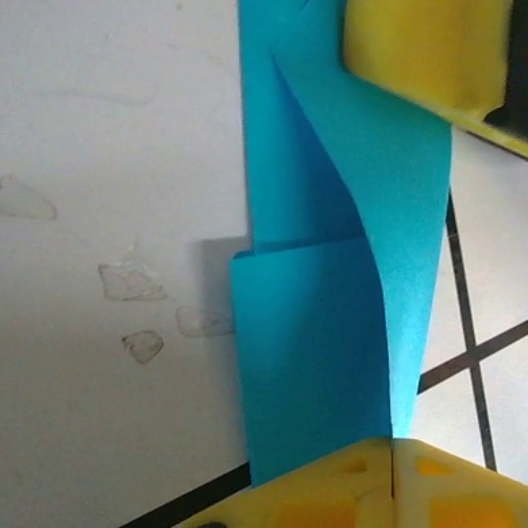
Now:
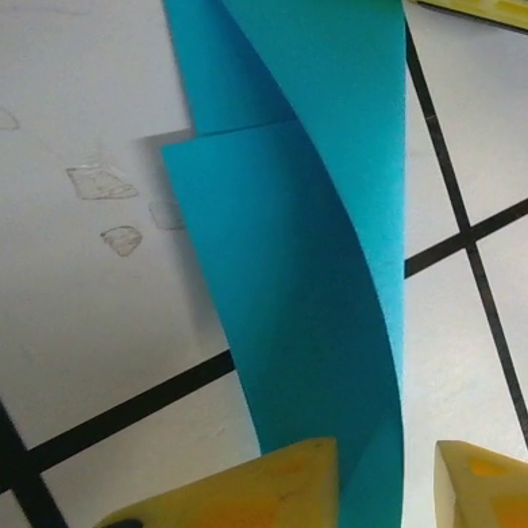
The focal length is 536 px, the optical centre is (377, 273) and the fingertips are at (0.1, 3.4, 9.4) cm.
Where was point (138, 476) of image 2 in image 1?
out of view
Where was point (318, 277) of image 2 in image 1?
[338, 394]
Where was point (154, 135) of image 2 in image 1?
[202, 239]
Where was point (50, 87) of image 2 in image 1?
[97, 177]
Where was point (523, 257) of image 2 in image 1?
[517, 373]
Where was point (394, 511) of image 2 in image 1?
out of view
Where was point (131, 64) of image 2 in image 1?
[186, 161]
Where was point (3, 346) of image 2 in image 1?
out of view
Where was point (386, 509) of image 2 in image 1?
out of view
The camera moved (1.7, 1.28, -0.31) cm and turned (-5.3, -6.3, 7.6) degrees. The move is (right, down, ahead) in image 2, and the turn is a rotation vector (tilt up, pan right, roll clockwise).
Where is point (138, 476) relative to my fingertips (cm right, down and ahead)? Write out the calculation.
Match in image 1: out of view, so can't triangulate
Depth by eye ≈ 8.8 cm
Right of the camera = (x - centre x) · depth / focal length = (138 - 377) · 8.8 / 536 = -3.9 cm
Down from the camera = (y - centre y) · depth / focal length = (476 - 273) · 8.8 / 536 = 3.3 cm
From the fingertips = (right, down, depth) - fingertips = (-3.9, 3.3, 8.8) - (0.1, 3.4, 9.4) = (-4.0, -0.1, -0.6) cm
Between the fingers? maybe
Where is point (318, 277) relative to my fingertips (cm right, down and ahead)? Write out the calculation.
Match in image 1: (338, 394)
Lens distortion: small
Without the rotation = (338, 394) rotated by (5.3, 6.3, -7.6) degrees = (410, 343)
Shift in x = 410 - 318 = 92 px
Pixels from centre = 410 - 377 = 33 px
Depth = (focal length · move right - pixels from centre · move ahead) / shift = (536 · 1.7 - 33 · (-0.31)) / 92 = (911.2 - (-10.23)) / 92 = 921.43 / 92 = 10.0 cm
Right of the camera = (x - centre x) · depth / focal length = (318 - 377) · 10.0 / 536 = -1.1 cm
Down from the camera = (y - centre y) · depth / focal length = (277 - 273) · 10.0 / 536 = 0.1 cm
From the fingertips = (right, down, depth) - fingertips = (-1.1, 0.1, 10.0) - (0.1, 3.4, 9.4) = (-1.2, -3.3, 0.6) cm
Between the fingers? no
